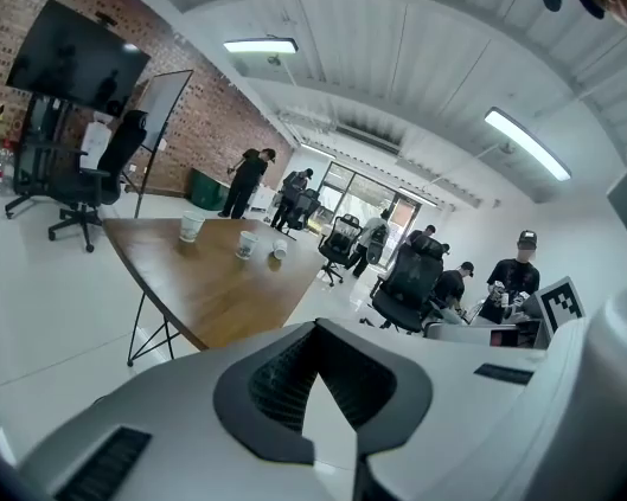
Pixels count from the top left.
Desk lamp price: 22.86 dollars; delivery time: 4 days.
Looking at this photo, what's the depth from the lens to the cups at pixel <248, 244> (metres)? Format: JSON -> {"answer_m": 0.64}
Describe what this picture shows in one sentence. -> A tilted wide-angle view past a gripper shows a bright room with a brick wall, where several people in dark clothes stand or bend over near office chairs and a wooden table with cups on it.
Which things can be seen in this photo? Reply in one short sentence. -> There are paper cups on a table, office chairs, a large screen, a board, ceiling lights and several people.
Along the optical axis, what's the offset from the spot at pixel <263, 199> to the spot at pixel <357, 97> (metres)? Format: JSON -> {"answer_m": -2.86}
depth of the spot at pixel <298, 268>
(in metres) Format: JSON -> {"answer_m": 0.84}
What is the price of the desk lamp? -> The desk lamp costs 22.86 dollars.
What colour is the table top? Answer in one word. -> Brown
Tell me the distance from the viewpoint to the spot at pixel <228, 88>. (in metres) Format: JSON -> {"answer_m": 2.35}
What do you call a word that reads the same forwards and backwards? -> A palindrome
